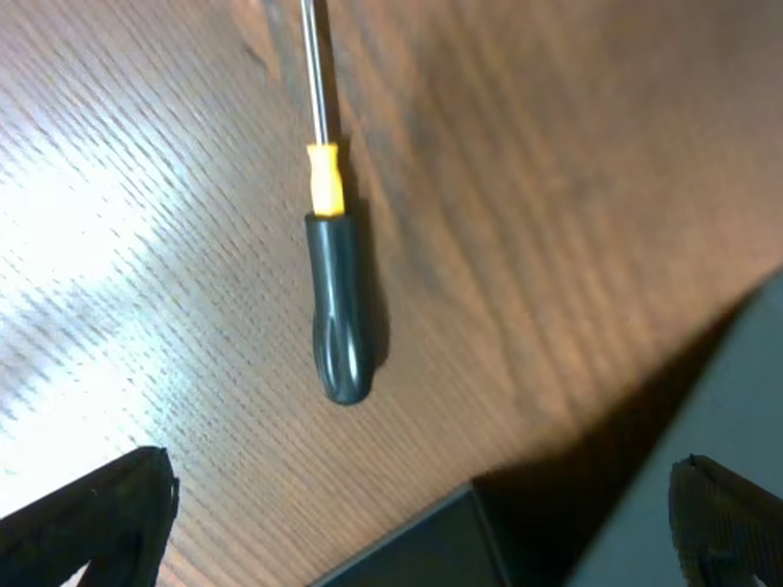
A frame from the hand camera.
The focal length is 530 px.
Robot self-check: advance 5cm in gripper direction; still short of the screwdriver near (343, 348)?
yep
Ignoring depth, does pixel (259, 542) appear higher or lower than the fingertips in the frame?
lower
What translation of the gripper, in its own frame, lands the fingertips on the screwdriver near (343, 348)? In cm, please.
2.9 left / 3.1 down / 9.5 forward
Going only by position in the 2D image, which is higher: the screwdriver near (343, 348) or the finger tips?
the screwdriver near (343, 348)
